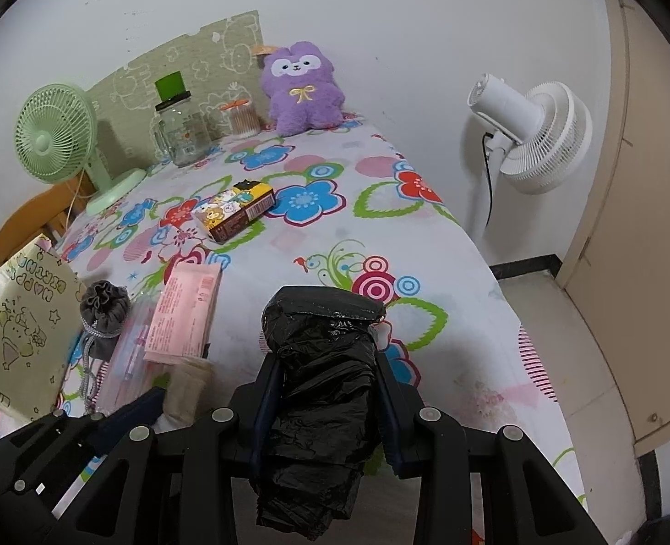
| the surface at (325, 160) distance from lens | 34.1cm |
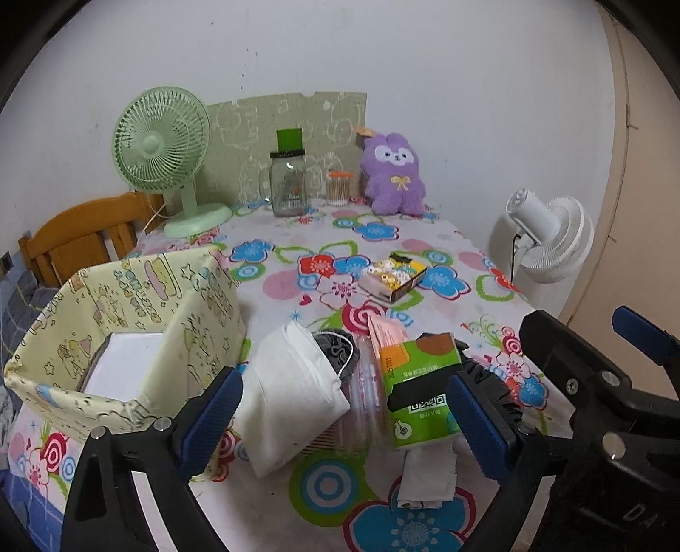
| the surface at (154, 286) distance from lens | 19.9cm |
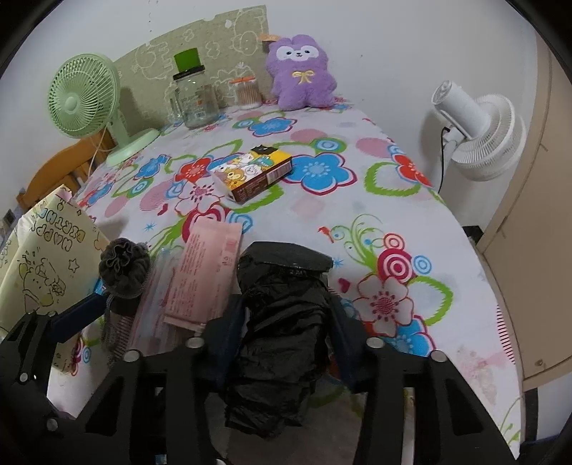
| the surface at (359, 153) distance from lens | 24.3cm |
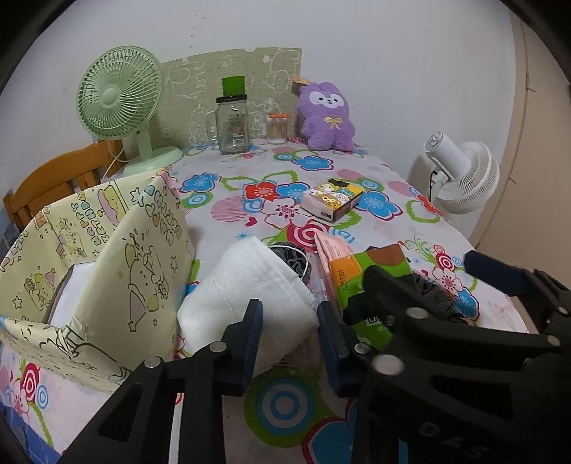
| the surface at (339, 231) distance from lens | 24.1cm |
